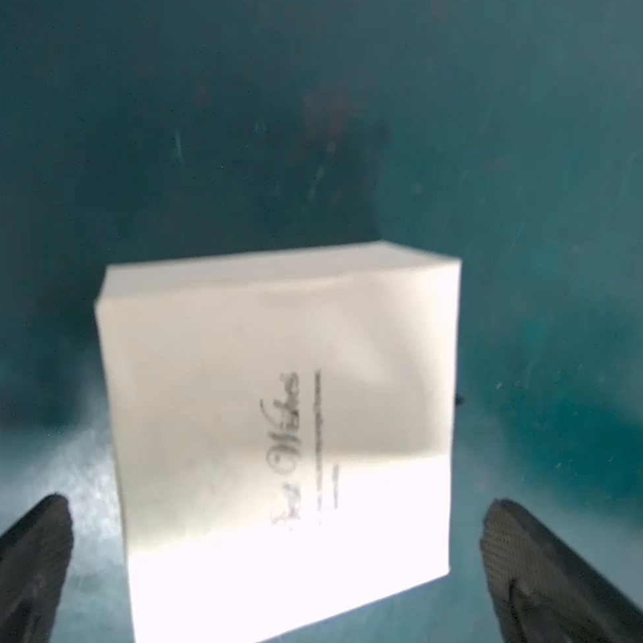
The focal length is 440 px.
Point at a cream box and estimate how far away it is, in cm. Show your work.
Position in the image: (269, 375)
Opposite edges: (116, 473), (452, 444)
Apparent size = sqrt((452 - 116)^2 + (473 - 444)^2) = 337 px
True size: about 7.0 cm
Depth = focal length * true size / apparent size = 440 * 7.0 / 337 = 9.1 cm
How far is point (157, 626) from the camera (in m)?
0.084
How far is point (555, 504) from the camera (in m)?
0.174
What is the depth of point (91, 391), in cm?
11.3
